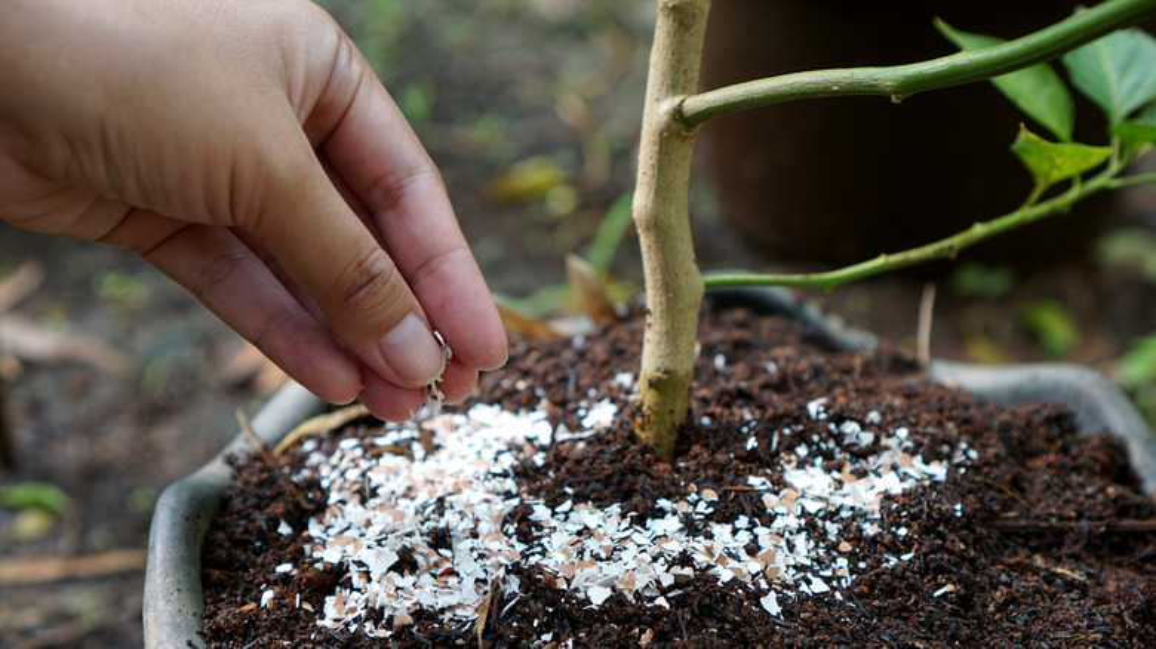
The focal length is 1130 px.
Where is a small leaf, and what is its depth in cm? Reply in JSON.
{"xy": [1026, 86], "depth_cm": 27.8}
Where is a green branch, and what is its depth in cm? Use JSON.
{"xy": [931, 248], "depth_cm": 26.8}
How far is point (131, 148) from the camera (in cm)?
21.3
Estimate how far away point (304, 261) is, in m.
0.228
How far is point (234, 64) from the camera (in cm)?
21.6
